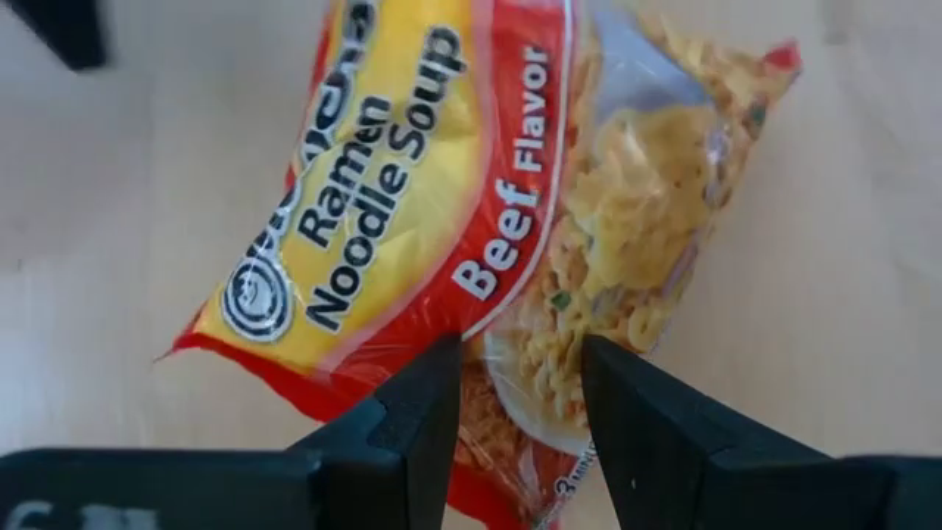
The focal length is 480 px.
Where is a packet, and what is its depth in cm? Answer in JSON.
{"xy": [532, 130], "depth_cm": 10.1}
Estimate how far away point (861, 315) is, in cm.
12.6
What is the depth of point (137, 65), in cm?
19.1
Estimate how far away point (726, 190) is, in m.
0.108
